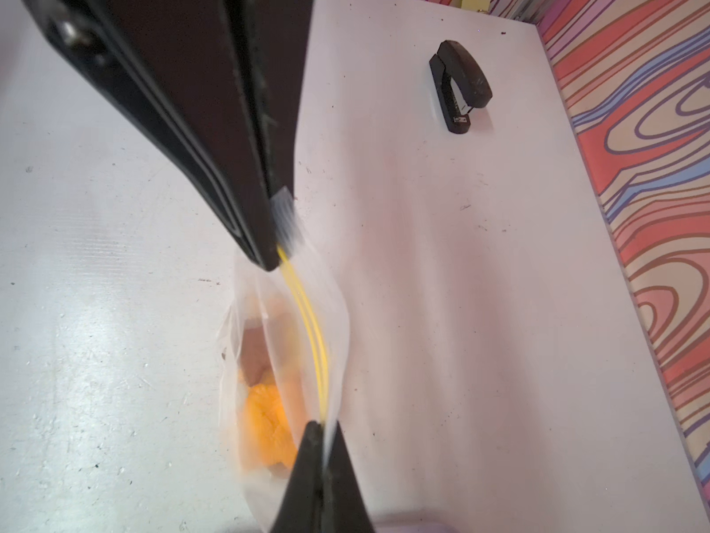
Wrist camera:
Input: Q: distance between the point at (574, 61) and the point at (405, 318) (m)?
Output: About 0.48 metres.
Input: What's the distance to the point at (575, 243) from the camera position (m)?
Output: About 0.40 metres.
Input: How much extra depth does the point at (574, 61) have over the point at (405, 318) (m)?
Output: About 0.19 metres.
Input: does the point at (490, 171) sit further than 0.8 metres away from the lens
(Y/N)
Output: N.
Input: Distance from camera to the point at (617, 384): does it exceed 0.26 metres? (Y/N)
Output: Y.
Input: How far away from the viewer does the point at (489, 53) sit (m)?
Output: About 0.46 metres.
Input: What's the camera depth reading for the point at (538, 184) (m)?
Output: About 0.41 metres.
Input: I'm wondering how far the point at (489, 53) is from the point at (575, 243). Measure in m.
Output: About 0.28 metres.
